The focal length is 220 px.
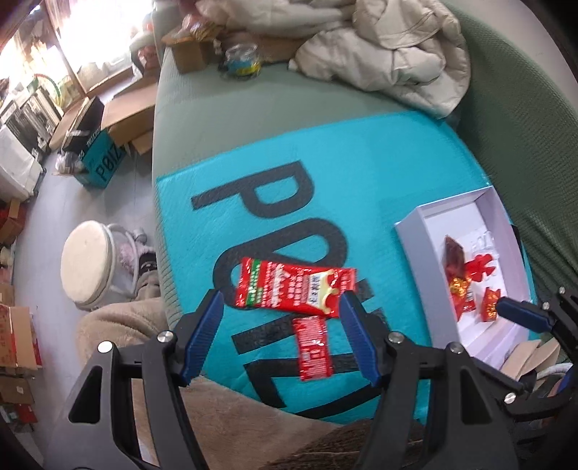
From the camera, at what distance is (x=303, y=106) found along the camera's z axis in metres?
0.38

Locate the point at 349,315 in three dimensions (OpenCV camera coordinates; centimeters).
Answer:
(3.3, 3.9, 10.1)

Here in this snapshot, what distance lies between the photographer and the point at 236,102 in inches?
15.49

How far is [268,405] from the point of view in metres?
0.20

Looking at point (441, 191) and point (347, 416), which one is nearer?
point (347, 416)

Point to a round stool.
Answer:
[85,268]

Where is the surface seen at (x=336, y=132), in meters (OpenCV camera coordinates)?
(0.092, -0.175, 0.349)

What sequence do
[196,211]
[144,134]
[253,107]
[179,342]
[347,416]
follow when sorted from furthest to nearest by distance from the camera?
1. [144,134]
2. [253,107]
3. [196,211]
4. [347,416]
5. [179,342]

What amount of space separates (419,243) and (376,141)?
0.21 m

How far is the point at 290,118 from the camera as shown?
368 millimetres

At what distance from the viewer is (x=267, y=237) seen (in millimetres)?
275

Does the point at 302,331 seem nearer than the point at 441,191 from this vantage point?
Yes

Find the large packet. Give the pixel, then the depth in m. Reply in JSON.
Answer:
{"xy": [294, 289], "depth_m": 0.245}

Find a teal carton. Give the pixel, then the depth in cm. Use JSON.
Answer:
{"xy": [105, 163], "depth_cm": 74.8}

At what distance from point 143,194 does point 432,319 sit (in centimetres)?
99.7

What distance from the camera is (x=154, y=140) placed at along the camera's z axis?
36.7 centimetres

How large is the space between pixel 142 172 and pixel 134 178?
5.0cm

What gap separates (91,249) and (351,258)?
0.65 m

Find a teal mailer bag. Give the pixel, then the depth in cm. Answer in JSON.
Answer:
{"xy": [325, 163], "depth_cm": 32.0}

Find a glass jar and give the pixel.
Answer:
[242,60]

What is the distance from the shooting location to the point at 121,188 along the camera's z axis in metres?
0.81

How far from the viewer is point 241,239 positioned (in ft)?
0.90

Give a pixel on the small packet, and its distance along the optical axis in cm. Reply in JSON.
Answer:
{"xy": [313, 347], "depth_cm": 22.0}
